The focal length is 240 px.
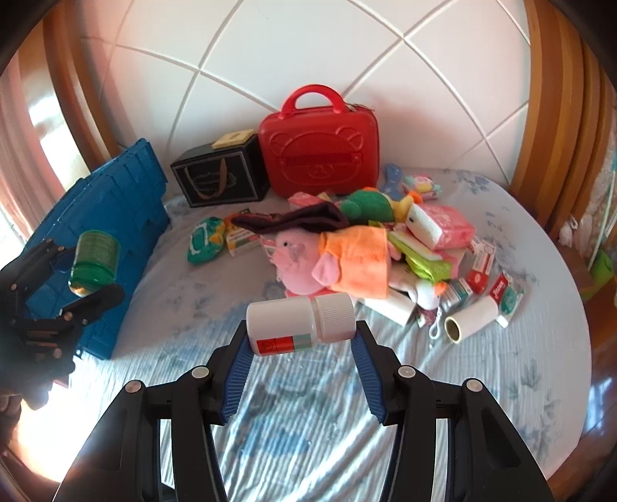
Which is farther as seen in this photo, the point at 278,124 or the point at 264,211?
the point at 264,211

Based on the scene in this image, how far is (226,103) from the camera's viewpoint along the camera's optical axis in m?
0.589

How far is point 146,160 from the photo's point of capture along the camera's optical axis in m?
0.525

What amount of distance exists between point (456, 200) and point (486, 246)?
19.8 cm

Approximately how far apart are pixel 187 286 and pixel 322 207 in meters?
0.371

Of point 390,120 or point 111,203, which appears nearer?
point 111,203

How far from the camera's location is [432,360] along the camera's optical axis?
0.316m

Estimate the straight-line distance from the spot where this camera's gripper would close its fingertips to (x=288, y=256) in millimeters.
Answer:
229

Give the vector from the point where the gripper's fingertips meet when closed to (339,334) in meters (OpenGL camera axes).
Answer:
(0.015, 0.004, 0.025)

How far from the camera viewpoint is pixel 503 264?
398mm

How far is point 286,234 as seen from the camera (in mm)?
387

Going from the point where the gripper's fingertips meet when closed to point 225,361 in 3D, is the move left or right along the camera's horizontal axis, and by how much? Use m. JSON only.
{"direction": "left", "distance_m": 0.032}

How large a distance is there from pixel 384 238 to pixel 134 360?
56.5 centimetres

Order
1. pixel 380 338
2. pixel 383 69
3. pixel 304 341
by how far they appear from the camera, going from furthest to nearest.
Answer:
pixel 383 69
pixel 380 338
pixel 304 341

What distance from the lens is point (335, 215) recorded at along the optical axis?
0.356m

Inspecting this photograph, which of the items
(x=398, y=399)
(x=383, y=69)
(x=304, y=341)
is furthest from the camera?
(x=383, y=69)

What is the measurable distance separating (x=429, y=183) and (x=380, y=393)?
2.058 feet

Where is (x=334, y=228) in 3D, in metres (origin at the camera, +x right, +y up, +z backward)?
(0.048, 0.055, -0.368)

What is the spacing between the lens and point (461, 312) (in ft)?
1.064

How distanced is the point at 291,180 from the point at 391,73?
17.18 inches

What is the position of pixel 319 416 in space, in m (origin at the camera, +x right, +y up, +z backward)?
(0.022, -0.227, -0.300)

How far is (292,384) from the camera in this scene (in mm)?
341

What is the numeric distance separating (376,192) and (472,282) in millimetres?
258

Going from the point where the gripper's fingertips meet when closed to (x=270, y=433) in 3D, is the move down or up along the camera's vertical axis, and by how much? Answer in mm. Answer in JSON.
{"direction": "down", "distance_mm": 221}

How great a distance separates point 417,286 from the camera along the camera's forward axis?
34.5 cm

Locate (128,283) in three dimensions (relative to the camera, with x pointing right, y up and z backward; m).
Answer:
(-0.449, -0.050, -0.488)

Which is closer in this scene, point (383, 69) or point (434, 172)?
point (383, 69)
